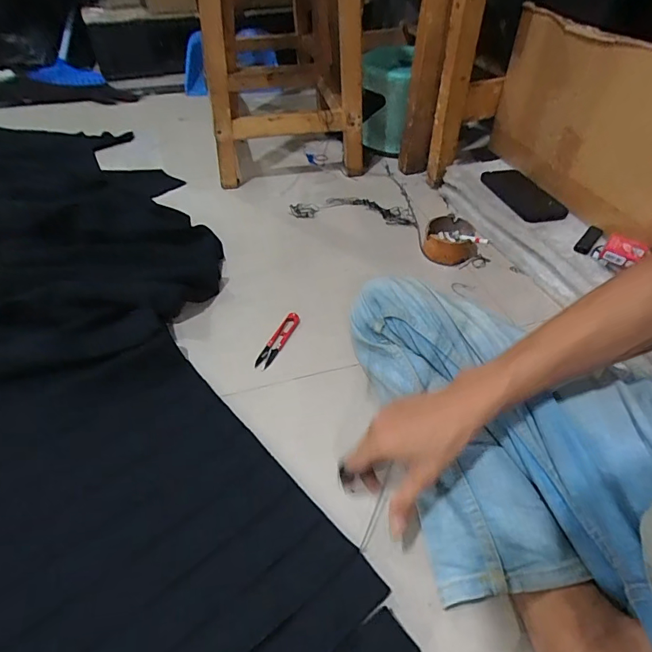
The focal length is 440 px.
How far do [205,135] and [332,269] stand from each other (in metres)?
0.636

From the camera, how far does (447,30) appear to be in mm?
732

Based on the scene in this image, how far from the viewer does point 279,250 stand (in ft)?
2.610

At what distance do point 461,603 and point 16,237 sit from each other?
2.661ft

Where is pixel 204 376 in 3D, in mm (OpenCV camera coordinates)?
(-161, 68, 589)

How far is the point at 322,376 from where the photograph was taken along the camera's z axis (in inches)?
23.35

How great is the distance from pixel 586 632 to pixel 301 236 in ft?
2.224

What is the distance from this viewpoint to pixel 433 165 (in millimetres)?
889

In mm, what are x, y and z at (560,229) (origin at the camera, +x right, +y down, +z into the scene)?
(378, -156, 713)

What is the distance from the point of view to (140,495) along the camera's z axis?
1.616ft

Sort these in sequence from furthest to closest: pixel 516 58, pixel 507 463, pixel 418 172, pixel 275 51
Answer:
pixel 275 51 > pixel 418 172 > pixel 516 58 > pixel 507 463

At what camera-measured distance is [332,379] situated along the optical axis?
59.1 centimetres

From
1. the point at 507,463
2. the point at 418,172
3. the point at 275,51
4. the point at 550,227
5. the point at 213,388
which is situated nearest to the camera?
the point at 507,463

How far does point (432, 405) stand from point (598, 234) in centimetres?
48.1

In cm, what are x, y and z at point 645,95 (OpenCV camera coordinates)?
(44.2, -31.9, 61.0)

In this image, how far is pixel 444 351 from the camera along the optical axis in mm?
487

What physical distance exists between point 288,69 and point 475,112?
527 mm

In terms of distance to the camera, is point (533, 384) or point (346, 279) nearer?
point (533, 384)

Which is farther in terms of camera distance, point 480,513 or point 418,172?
point 418,172

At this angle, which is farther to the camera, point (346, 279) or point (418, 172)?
point (418, 172)

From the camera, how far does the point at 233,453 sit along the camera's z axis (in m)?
0.520

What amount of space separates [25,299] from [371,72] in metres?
0.788

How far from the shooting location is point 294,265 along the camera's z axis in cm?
76.6
